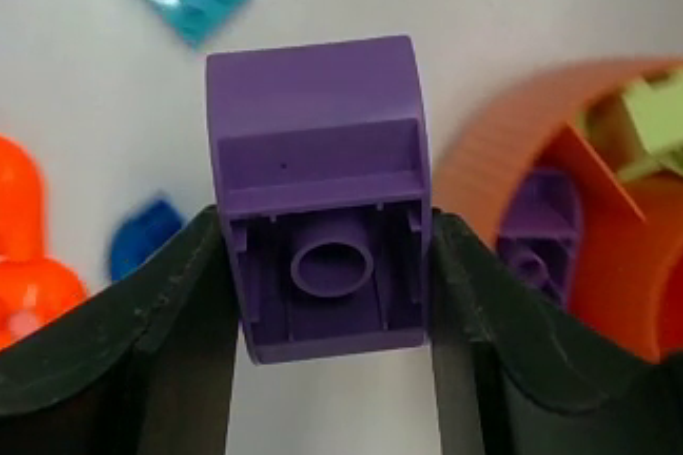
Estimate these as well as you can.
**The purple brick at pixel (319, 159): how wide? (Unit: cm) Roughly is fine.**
I'd put it at 3 cm.

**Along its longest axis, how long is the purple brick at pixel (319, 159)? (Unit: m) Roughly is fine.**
Roughly 0.05 m.

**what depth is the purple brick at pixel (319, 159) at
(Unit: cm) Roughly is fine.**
It's 13 cm away.

